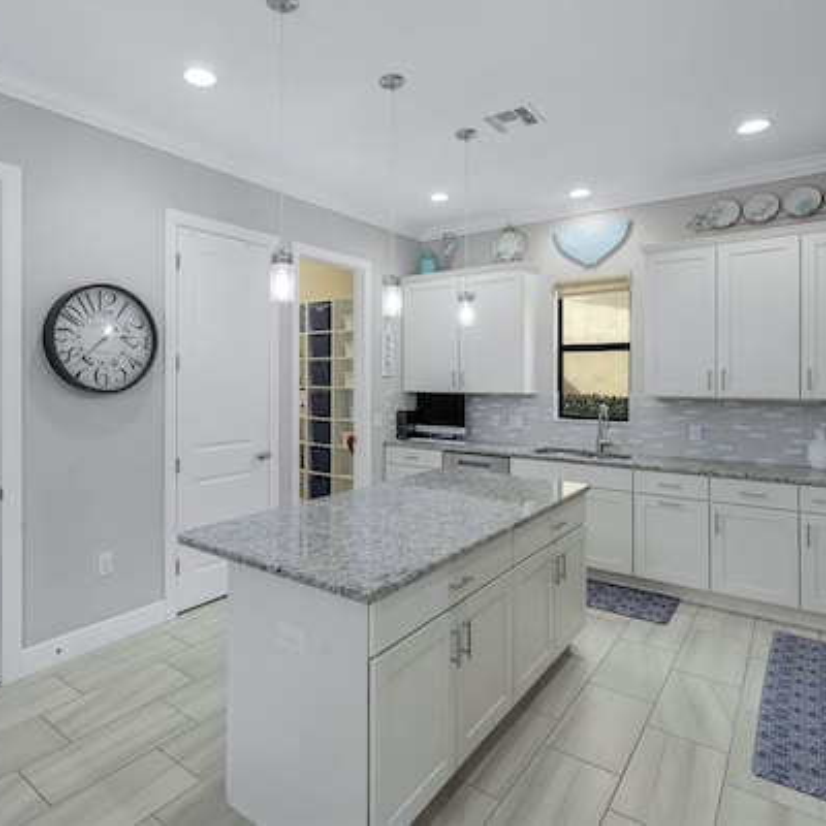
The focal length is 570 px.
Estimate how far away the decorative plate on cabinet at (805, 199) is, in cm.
367.2
